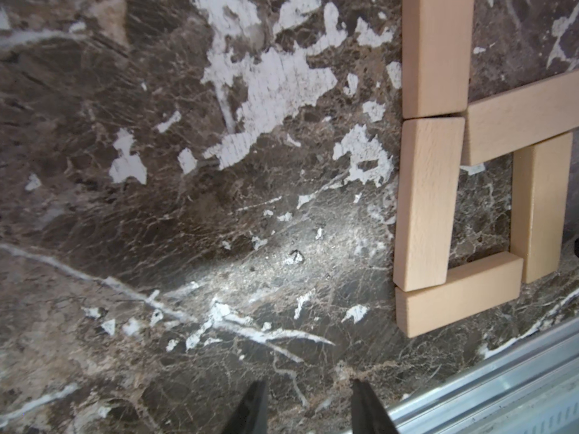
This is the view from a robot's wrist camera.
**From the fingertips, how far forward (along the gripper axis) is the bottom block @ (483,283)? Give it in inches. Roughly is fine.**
Roughly 4 in

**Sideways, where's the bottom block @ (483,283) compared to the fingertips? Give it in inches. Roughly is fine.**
Right 4 in

